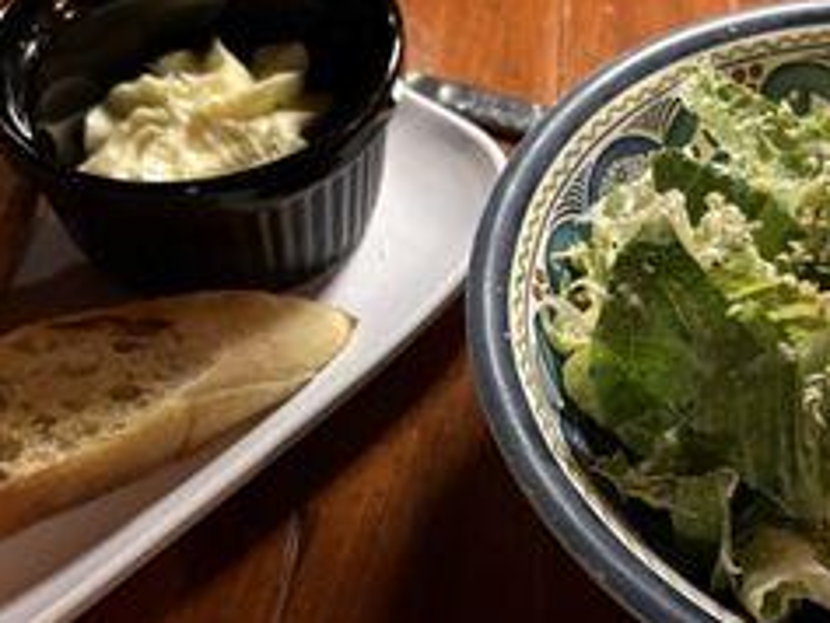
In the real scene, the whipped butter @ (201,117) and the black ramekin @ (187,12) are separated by 3.7 centimetres, point to point.
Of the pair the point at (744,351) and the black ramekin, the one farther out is the black ramekin.
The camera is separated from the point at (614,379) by 38.6 centimetres.
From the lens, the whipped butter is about 43.3 centimetres away.
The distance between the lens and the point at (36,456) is 39.8 centimetres.
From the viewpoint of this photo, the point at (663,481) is 37.7 centimetres away.
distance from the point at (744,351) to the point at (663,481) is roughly 2.6 centimetres
